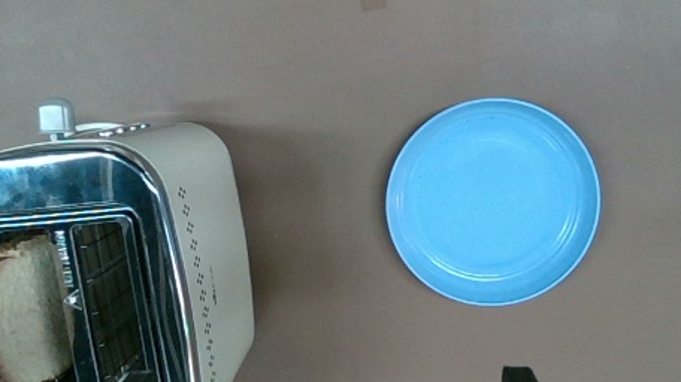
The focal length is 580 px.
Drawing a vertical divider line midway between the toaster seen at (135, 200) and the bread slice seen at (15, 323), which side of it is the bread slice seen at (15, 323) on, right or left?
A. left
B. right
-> A. left
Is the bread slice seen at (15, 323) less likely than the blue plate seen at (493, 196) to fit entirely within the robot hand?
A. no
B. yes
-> A. no
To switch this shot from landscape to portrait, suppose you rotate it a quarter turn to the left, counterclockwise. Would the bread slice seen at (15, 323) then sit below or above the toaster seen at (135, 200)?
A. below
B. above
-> A. below
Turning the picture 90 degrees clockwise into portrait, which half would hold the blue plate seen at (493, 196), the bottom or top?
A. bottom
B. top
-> A. bottom
